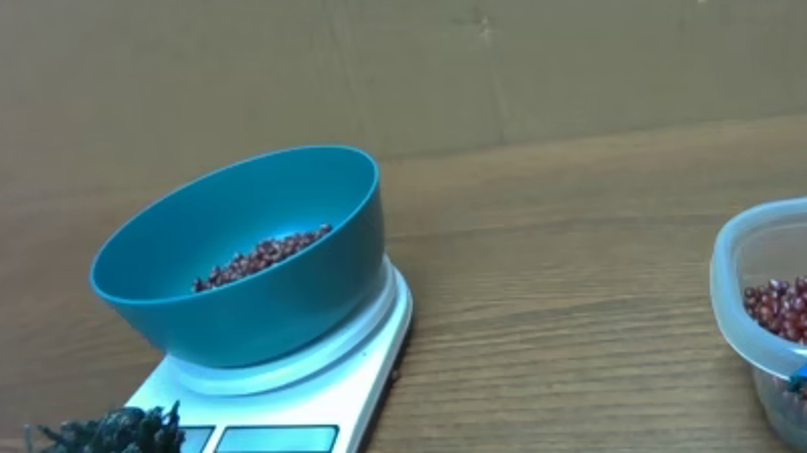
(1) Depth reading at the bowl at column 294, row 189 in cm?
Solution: 44.9 cm
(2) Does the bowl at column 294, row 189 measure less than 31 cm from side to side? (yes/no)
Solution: yes
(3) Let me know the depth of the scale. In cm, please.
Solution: 34.1 cm
